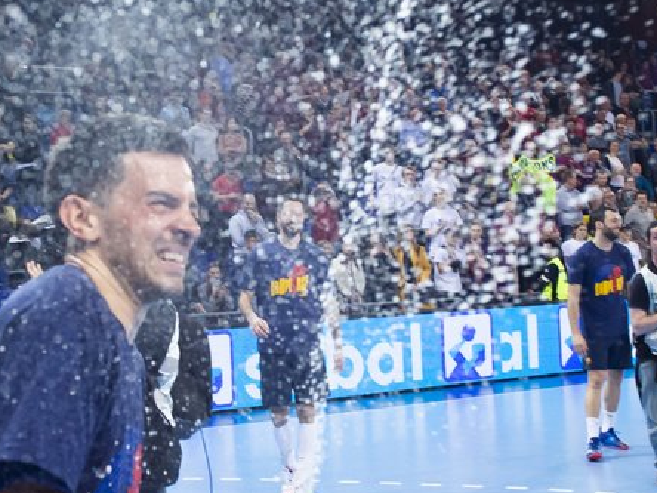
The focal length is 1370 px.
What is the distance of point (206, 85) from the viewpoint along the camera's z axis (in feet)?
65.1

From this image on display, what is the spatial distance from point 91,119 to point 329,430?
10.6 metres

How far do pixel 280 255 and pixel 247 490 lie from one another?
1824 millimetres

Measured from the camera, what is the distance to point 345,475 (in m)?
10.1

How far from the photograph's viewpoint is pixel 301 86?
2123cm

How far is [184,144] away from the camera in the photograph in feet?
7.80

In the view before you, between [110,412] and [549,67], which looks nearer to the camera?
[110,412]

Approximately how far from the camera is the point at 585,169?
19854mm

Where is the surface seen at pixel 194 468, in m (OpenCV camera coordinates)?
(-1.03, 1.70, 10.46)

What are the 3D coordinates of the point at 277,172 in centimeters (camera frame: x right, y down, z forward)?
(-68, -98, 1820)

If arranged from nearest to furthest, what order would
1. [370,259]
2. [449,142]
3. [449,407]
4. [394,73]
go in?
[449,407] < [370,259] < [449,142] < [394,73]

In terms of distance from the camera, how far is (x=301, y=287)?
29.1ft

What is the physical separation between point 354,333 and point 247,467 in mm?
5044

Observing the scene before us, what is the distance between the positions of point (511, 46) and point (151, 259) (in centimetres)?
2603

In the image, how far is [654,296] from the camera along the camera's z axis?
345 inches

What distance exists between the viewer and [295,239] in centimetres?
871

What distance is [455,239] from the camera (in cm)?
1752

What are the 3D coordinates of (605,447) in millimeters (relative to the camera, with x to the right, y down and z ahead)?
(2205, 1599, 10815)

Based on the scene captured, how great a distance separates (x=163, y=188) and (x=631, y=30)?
28011 millimetres

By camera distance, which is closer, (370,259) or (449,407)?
(449,407)

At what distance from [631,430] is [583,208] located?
7097mm

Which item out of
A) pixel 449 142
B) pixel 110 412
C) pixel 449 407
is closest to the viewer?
pixel 110 412

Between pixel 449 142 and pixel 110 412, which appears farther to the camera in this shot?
pixel 449 142
